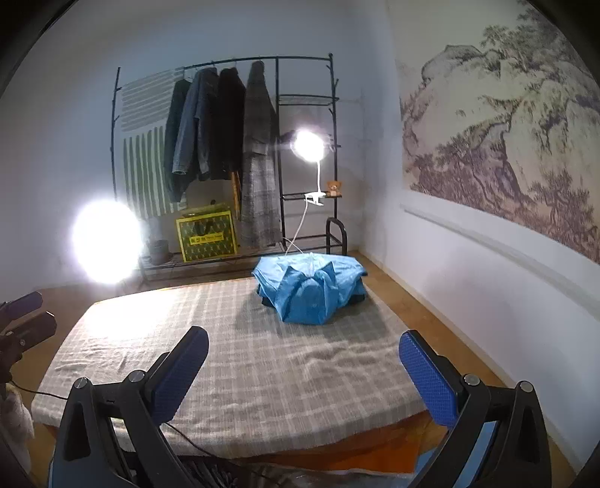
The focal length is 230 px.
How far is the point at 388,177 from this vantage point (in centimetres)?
140.6

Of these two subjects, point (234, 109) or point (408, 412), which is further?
point (234, 109)

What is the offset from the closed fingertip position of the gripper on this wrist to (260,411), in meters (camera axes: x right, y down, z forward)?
(-0.078, 0.253, 0.244)

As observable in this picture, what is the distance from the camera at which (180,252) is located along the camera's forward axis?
138.0 cm

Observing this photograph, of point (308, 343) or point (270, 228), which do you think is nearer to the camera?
point (308, 343)

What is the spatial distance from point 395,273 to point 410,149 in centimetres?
82.8

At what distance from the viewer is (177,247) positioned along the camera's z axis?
54.14 inches

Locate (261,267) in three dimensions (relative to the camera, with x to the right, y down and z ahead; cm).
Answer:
(-12.7, 2.1, 75.5)

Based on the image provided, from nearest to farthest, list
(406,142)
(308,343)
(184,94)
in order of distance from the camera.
(308,343) → (184,94) → (406,142)

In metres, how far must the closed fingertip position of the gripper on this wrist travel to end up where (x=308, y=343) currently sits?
0.464

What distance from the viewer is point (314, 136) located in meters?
1.009

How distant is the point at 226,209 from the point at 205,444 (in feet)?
4.027

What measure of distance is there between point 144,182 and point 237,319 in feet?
3.572

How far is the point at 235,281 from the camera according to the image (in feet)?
2.883

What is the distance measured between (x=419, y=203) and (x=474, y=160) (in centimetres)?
45.9

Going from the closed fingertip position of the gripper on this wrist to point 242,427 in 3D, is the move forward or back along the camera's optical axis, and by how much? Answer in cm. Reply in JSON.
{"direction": "forward", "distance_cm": 20.6}

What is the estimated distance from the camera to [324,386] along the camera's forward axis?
432 millimetres

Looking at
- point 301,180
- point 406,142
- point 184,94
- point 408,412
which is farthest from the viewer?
point 301,180

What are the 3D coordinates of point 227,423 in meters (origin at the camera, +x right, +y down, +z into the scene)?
(-0.138, 0.306, 0.341)

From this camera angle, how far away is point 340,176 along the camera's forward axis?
175.0 centimetres

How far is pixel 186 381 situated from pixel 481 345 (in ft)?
3.761

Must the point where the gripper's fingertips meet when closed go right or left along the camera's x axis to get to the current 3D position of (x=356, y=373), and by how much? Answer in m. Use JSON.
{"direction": "right", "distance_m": 0.123}

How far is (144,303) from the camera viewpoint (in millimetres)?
728

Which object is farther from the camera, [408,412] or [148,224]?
[148,224]

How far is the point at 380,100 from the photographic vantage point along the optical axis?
1.254 m

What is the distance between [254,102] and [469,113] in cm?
99.4

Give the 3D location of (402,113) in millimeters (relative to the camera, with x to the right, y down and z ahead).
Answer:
(596, -859, 1059)
